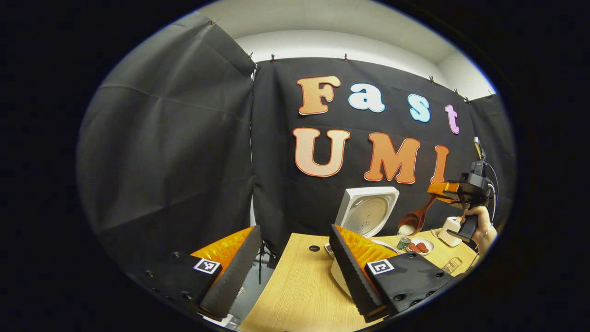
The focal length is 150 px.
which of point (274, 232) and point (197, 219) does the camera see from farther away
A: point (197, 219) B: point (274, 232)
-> B
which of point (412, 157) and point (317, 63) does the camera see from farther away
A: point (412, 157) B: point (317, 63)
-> B
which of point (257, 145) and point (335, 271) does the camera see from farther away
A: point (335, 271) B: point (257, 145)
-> B
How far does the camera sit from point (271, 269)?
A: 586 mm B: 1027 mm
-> B
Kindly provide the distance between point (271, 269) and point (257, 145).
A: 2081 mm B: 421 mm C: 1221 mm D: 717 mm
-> C
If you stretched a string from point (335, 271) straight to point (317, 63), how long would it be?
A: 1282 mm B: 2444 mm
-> A
